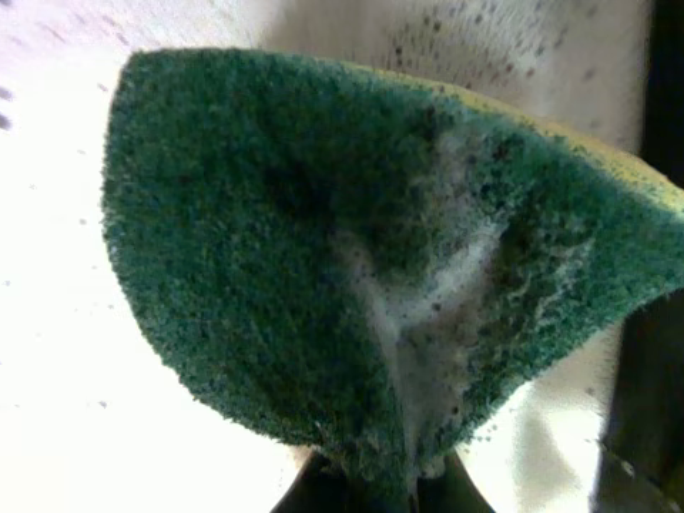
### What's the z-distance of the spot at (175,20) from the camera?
0.091 metres

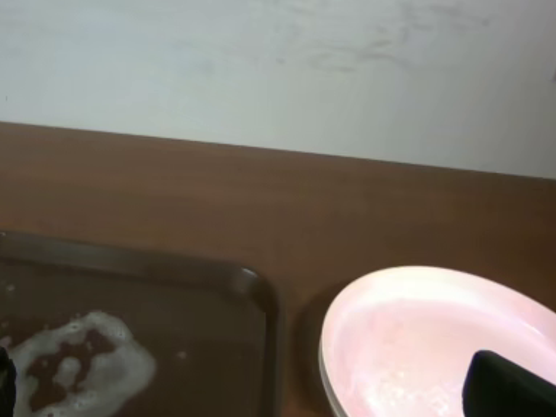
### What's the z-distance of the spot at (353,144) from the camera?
0.634 metres

